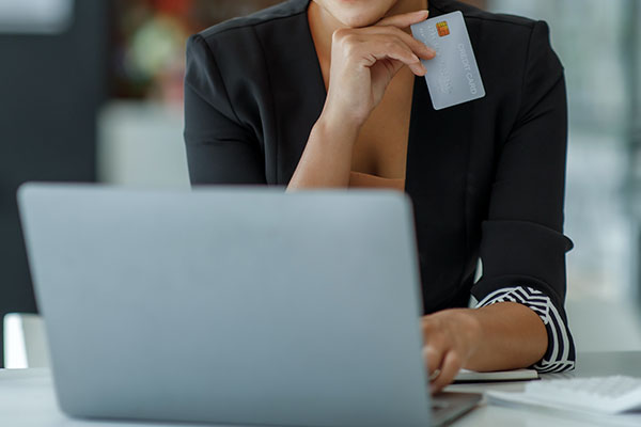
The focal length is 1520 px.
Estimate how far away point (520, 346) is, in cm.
124.5
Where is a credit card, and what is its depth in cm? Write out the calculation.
Location: (450, 61)
Opposite edges: (439, 16), (459, 103)
Apparent size = √((459 - 439)² + (103 - 16)²) = 89 px
Physical size ≈ 8.3 cm
Distance = focal length × physical size / apparent size = 1520 × 8.3 / 89 = 141.8 cm
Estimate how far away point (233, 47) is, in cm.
153.4
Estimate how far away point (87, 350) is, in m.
1.060
